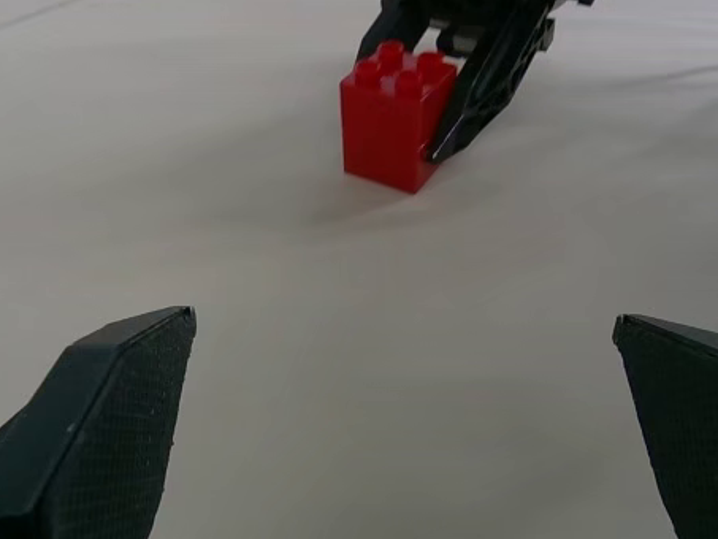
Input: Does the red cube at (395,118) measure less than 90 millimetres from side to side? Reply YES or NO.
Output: YES
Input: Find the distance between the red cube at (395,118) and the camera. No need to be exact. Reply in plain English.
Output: From the viewpoint of this photo, the red cube at (395,118) is 226 millimetres away.
